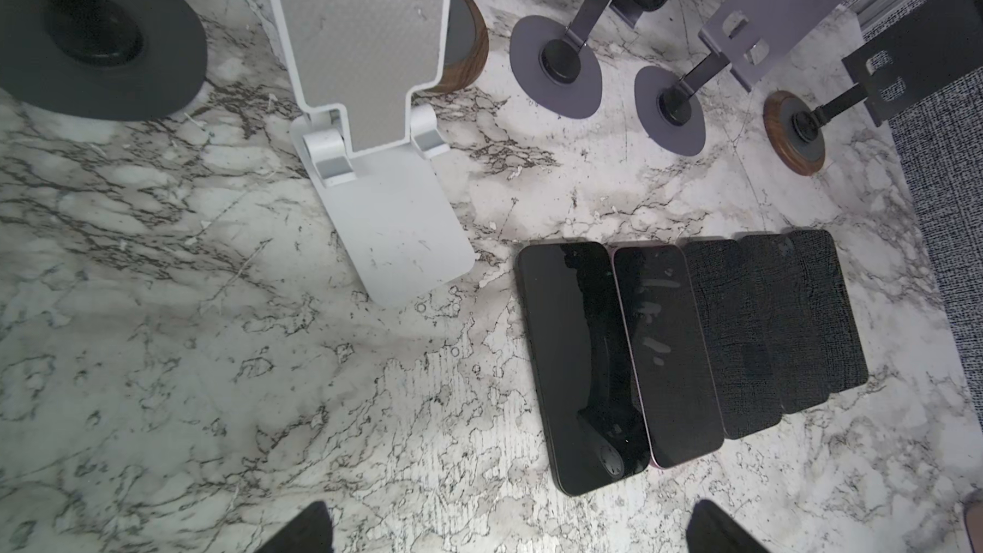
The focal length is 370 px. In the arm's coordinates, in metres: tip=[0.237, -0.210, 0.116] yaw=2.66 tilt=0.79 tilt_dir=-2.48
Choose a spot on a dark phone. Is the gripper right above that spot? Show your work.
Dark phone: at (735, 338)
Spot straight below the gripper: (422, 466)
Error right in the picture ~ 0.242 m
Error up in the picture ~ 0.078 m
Picture right, in the arm's axes = (cos(yaw), sin(yaw)) = (cos(2.66), sin(2.66)) = (-0.886, 0.463)
Picture up, in the arm's axes = (-sin(yaw), cos(yaw)) = (-0.463, -0.886)
Move = error right * picture right + error up * picture up = 0.242 * (-0.886, 0.463) + 0.078 * (-0.463, -0.886) = (-0.251, 0.043) m
Target = tip + move = (0.237, -0.210) + (-0.251, 0.043) = (-0.014, -0.167) m
Length of the move = sqrt((-0.251)**2 + 0.043**2) = 0.255 m
Lined up (within 0.02 m)? 0.255 >= 0.02, so no
